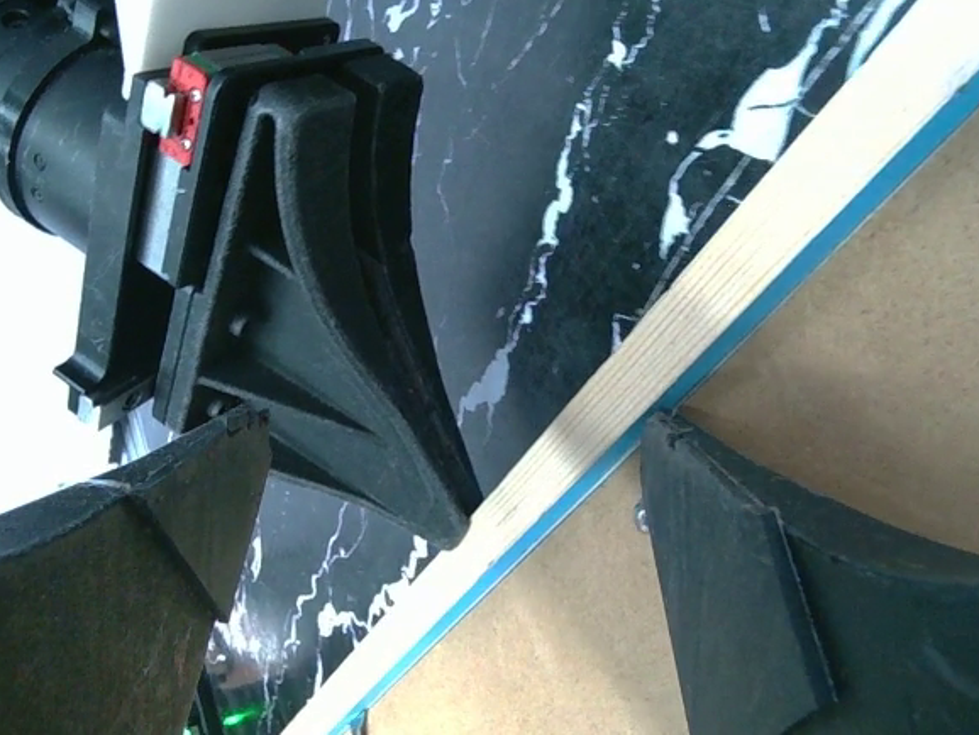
**How far should you strafe to line up with the brown backing board at x=967, y=383? [cm] Number only. Use signs: + is right.**
+8.2

**How much distance separates the camera from the brown backing board at x=967, y=383? [cm] Number only.**
11.2

